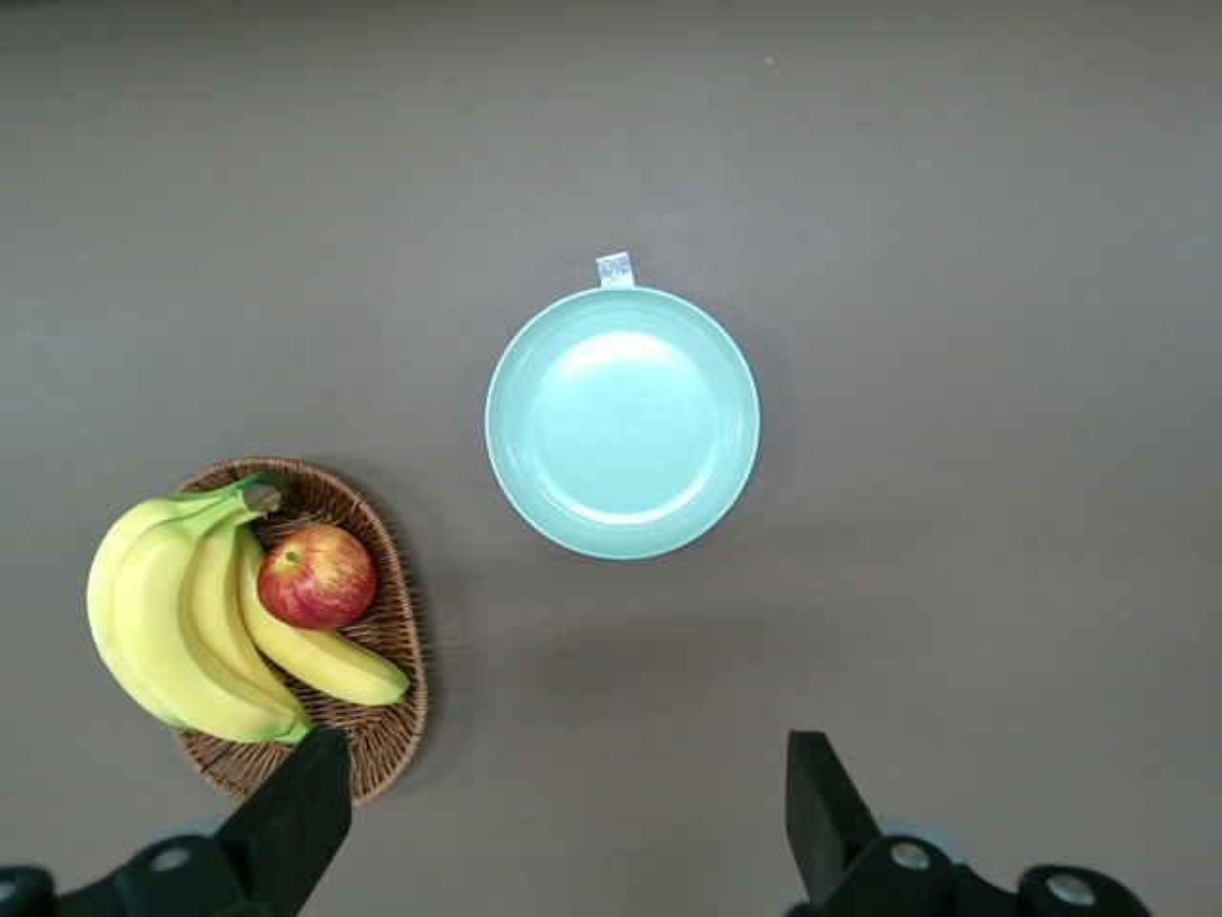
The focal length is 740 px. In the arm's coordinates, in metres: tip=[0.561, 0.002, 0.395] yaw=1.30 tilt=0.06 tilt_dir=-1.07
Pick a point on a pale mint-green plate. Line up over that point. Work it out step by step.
Pale mint-green plate: at (621, 419)
Where the gripper would land: (625, 482)
Offset right in the picture ≈ -0.002 m
Offset up in the picture ≈ 0.047 m
Picture right, in the arm's axes = (cos(yaw), sin(yaw)) = (cos(1.30), sin(1.30)) = (0.267, 0.964)
Picture up, in the arm's axes = (-sin(yaw), cos(yaw)) = (-0.964, 0.267)
Move = offset right · picture right + offset up · picture up = -0.002 · (0.267, 0.964) + 0.047 · (-0.964, 0.267) = (-0.046, 0.011) m
Target = tip + move = (0.561, 0.002) + (-0.046, 0.011) = (0.515, 0.013) m
Distance to move = √((-0.046)² + 0.011²) = 0.047 m
Lined up to begin with (within 0.02 m)? 0.047 ≥ 0.02, so no
